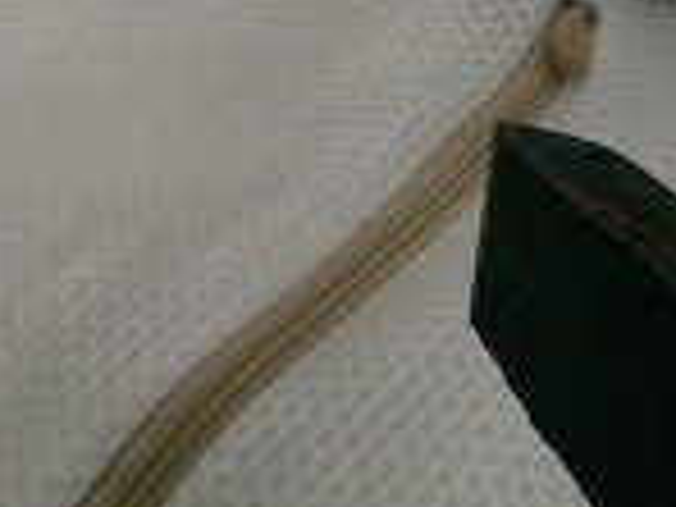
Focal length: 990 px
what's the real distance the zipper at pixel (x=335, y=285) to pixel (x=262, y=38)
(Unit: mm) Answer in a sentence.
The straight-line distance between the zipper at pixel (x=335, y=285) and pixel (x=262, y=38) is 73 mm.
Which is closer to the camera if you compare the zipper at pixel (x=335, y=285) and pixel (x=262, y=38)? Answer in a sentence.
Between the zipper at pixel (x=335, y=285) and pixel (x=262, y=38), the one closer to the camera is the zipper at pixel (x=335, y=285).
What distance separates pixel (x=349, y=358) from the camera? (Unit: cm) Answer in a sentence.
Along the camera's viewing axis, pixel (x=349, y=358) is 18.6 cm out.
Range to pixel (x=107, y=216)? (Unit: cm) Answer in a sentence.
The depth of pixel (x=107, y=216) is 19.5 cm.
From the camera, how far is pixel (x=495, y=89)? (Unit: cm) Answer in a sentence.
Pixel (x=495, y=89) lies at roughly 22.7 cm from the camera.
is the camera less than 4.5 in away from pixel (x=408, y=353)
No.
